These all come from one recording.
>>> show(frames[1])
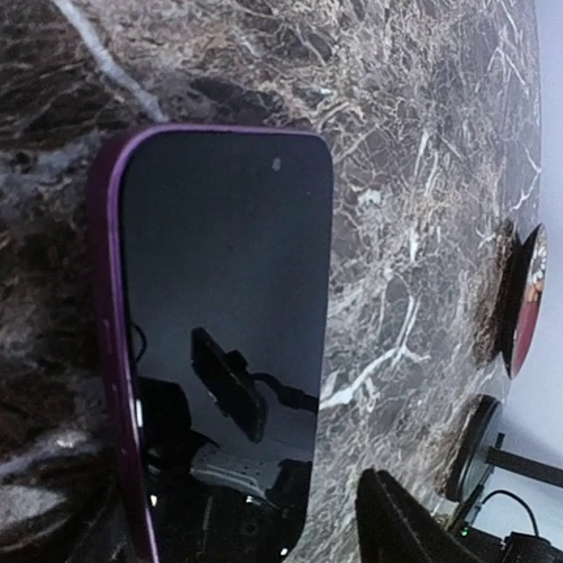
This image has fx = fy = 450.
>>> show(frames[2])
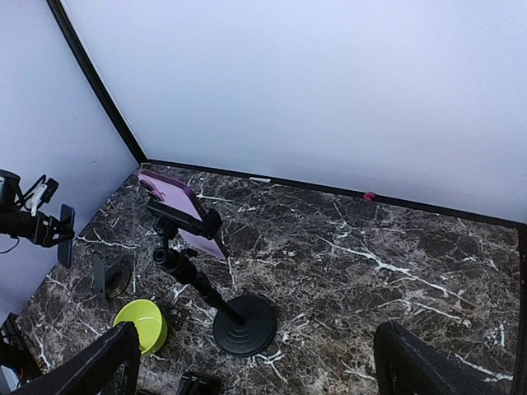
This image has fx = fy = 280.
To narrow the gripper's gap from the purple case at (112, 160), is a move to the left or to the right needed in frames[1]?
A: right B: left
B

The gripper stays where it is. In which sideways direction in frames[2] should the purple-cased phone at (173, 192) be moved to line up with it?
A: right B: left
A

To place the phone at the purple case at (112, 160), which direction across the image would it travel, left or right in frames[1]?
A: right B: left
B

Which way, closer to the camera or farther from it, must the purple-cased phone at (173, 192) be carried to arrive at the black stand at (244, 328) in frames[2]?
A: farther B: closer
A

